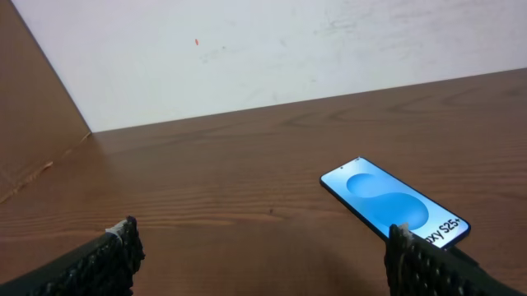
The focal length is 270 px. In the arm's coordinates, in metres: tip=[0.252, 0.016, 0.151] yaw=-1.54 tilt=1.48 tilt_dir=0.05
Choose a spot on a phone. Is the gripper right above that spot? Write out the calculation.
Phone: pixel (387, 204)
Where the gripper would land: below the picture
Offset right in the picture: about 0.109 m
Offset up in the picture: about 0.158 m
Picture right, in the arm's axes = (cos(yaw), sin(yaw)) = (cos(-1.54), sin(-1.54)) = (0.031, -1.000)
Picture up, in the arm's axes = (-sin(yaw), cos(yaw)) = (1.000, 0.031)
Move = offset right * picture right + offset up * picture up = 0.109 * (0.031, -1.000) + 0.158 * (1.000, 0.031) = (0.161, -0.104) m
Goal = tip + move = (0.252, 0.016) + (0.161, -0.104) = (0.413, -0.088) m
Length of the move = sqrt(0.161^2 + (-0.104)^2) = 0.192 m
Lined up (within 0.02 m)? 0.192 >= 0.02, so no
